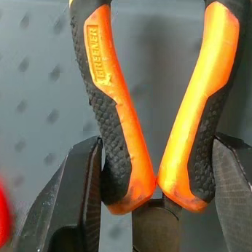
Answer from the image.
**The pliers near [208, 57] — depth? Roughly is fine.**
78 mm

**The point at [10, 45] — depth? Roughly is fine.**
153 mm

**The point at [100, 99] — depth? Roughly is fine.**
79 mm

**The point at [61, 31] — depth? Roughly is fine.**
135 mm

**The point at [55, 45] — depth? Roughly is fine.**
138 mm

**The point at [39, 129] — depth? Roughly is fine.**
153 mm

